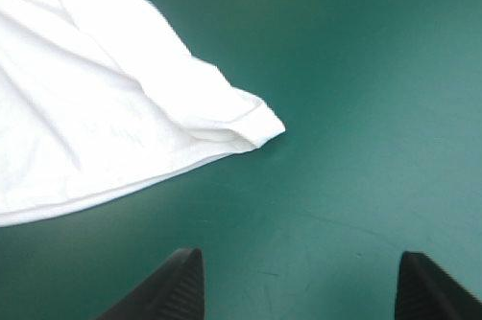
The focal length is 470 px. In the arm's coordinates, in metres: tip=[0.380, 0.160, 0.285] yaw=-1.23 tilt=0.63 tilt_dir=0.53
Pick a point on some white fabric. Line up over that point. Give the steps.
White fabric: at (105, 109)
Going straight down, the gripper lands at: (333, 284)
Offset right in the picture ≈ -0.170 m
Offset up in the picture ≈ 0.124 m
Picture right, in the arm's axes = (cos(yaw), sin(yaw)) = (cos(-1.23), sin(-1.23)) = (0.334, -0.942)
Picture up, in the arm's axes = (-sin(yaw), cos(yaw)) = (0.942, 0.334)
Move = offset right × picture right + offset up × picture up = -0.170 × (0.334, -0.942) + 0.124 × (0.942, 0.334) = (0.060, 0.202) m
New position = tip + move = (0.380, 0.160) + (0.060, 0.202) = (0.440, 0.362) m
Length of the move = √(0.060² + 0.202²) = 0.211 m
Lined up already (within 0.02 m)? 0.211 ≥ 0.02, so no
